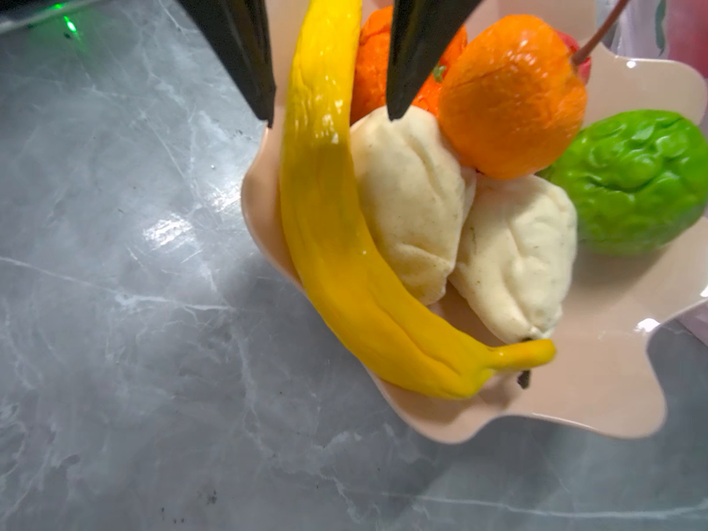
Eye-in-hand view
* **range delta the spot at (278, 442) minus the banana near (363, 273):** 0.063 meters.
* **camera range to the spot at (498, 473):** 0.181 meters.
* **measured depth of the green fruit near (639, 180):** 0.137 meters.
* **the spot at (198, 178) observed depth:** 0.171 meters.
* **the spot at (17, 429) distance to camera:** 0.128 meters.
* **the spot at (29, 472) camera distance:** 0.126 meters.
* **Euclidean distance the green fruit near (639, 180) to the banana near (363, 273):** 0.132 meters.
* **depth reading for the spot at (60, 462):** 0.129 meters.
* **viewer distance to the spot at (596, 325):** 0.167 meters.
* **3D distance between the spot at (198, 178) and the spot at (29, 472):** 0.158 meters.
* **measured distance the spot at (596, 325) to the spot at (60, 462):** 0.276 meters.
